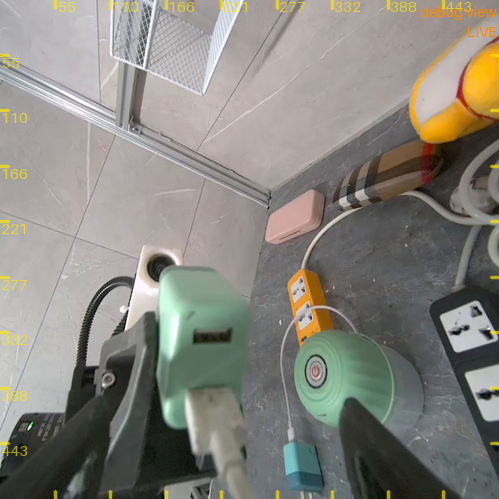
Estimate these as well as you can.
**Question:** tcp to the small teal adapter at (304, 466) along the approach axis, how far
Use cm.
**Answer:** roughly 14.2 cm

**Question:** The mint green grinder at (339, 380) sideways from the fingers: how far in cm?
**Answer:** 9.8 cm to the right

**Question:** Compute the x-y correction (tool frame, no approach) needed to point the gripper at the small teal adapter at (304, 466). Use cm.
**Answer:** 9.6 cm to the right / 30.1 cm down

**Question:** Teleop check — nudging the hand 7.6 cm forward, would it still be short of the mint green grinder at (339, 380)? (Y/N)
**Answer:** Y

